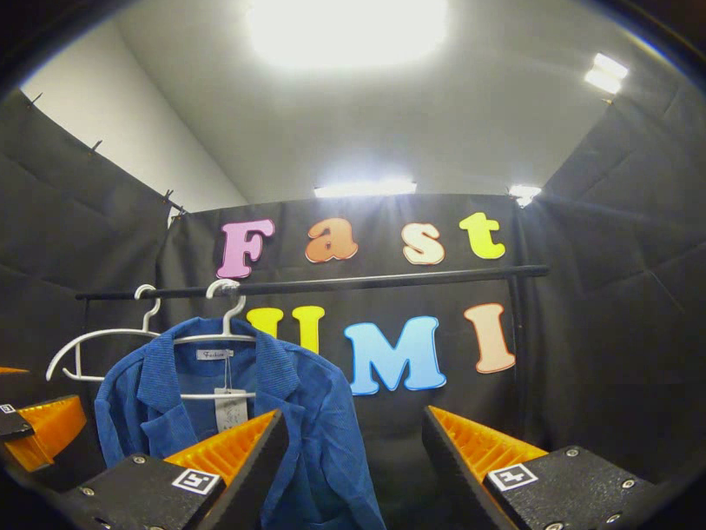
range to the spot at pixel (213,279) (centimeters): 113.0
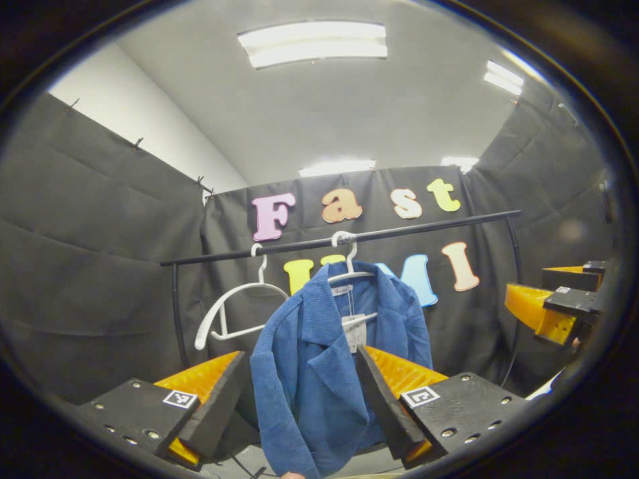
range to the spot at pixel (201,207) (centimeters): 133.5
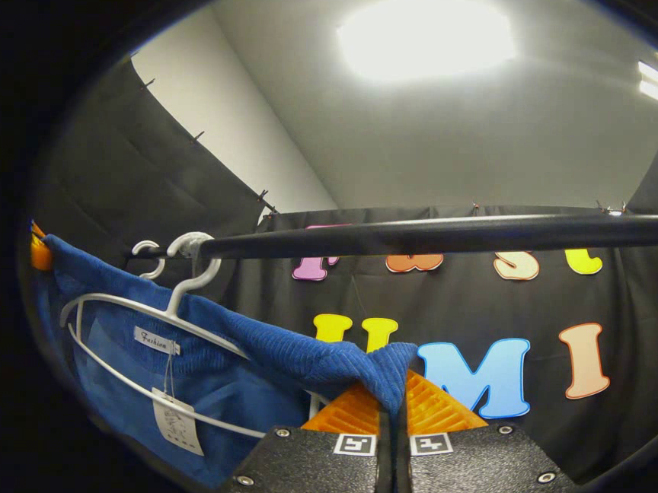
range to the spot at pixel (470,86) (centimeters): 120.7
